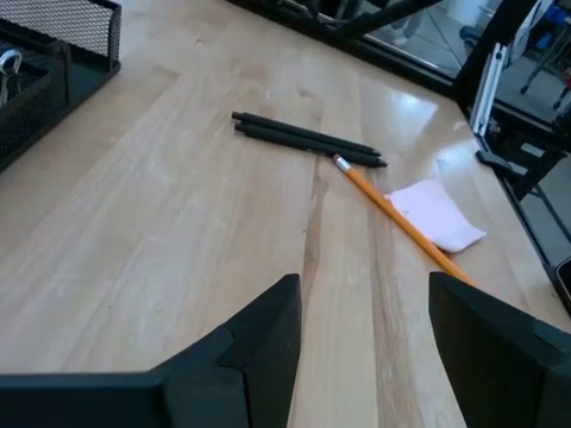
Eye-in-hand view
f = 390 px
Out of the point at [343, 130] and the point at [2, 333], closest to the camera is the point at [2, 333].
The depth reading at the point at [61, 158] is 9.5 in.
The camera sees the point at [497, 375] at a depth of 2.6 in.
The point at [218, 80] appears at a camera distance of 15.1 in.
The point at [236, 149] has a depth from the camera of 12.0 in.
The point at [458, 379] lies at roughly 3.3 in from the camera.
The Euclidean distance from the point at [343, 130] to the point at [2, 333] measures 12.4 in.
